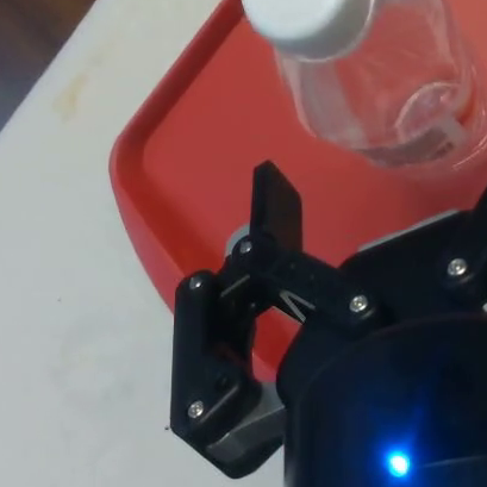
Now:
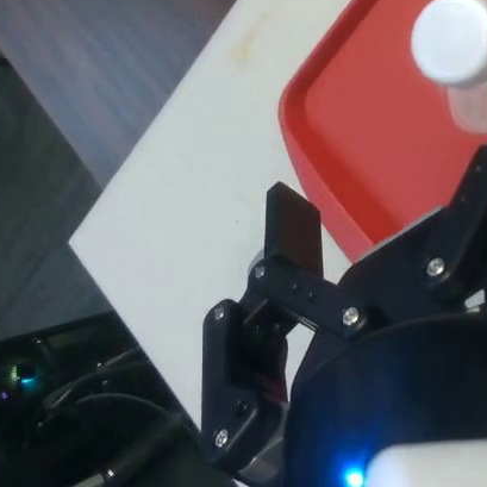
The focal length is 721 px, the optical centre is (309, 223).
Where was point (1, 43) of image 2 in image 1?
out of view
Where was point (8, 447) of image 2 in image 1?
out of view
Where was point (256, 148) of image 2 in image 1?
[84, 208]
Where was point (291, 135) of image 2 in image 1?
[123, 189]
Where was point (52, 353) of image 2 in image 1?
out of view
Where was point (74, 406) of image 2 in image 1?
out of view
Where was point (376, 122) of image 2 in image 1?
[223, 174]
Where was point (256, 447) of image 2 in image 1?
moved
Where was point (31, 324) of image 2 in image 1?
out of view
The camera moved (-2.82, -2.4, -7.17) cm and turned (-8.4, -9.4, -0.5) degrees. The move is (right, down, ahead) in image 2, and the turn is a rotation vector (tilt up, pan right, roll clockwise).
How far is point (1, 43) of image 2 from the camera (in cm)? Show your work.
Same point in image 1: out of view, so can't triangulate
Depth by eye: about 76.7 cm
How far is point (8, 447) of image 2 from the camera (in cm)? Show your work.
Same point in image 1: out of view, so can't triangulate
Depth by eye: about 132.9 cm
